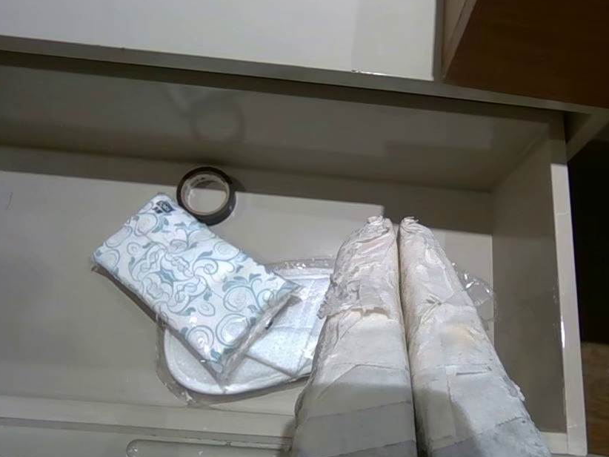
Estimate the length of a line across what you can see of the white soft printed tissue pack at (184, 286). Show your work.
True size ~ 9.5 cm
Opposite edges: (157, 316), (227, 242)
Size in the image = sqrt((227 - 157)**2 + (316 - 242)**2) = 102 px
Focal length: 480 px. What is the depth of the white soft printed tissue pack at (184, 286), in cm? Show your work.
Distance from the camera = focal length * true size / size in the image = 480 * 9.5 / 102 = 44.7 cm
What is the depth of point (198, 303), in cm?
43.0
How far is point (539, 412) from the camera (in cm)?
39.4
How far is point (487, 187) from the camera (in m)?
0.54
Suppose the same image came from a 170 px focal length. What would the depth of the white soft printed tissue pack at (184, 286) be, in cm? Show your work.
Distance from the camera = focal length * true size / size in the image = 170 * 9.5 / 102 = 15.8 cm
